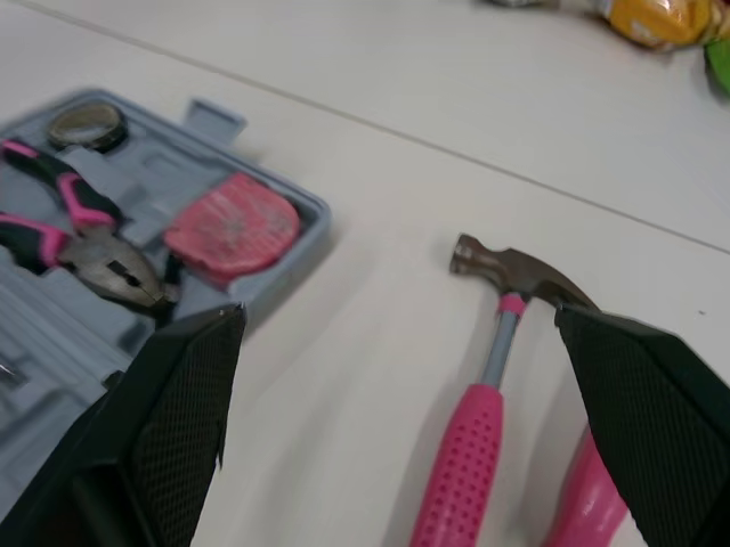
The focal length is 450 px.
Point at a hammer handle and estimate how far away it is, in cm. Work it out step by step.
Location: (464, 467)
Endpoints: (436, 462), (493, 478)
Size in pixels = √((493 − 436)² + (478 − 462)²) = 59 px
True size ≈ 2.0 cm
Depth = focal length × true size / size in pixels = 450 × 2.0 / 59 = 15.3 cm
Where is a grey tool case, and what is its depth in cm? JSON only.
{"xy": [66, 339], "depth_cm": 17.4}
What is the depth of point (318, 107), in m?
0.310
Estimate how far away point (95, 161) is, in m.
0.246
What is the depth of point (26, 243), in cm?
20.2
